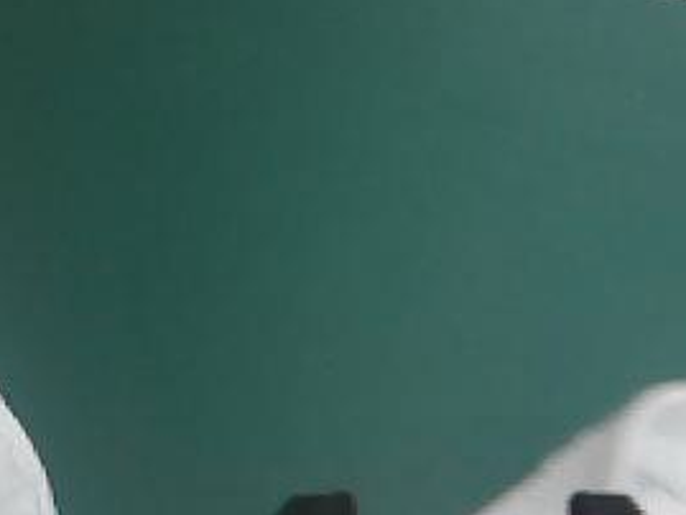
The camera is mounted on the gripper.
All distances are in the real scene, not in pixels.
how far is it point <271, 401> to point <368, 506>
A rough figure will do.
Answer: 33 millimeters
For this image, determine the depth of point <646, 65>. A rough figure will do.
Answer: 334 millimeters
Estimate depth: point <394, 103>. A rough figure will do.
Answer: 330 millimeters
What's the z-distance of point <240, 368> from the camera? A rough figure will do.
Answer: 295 millimeters
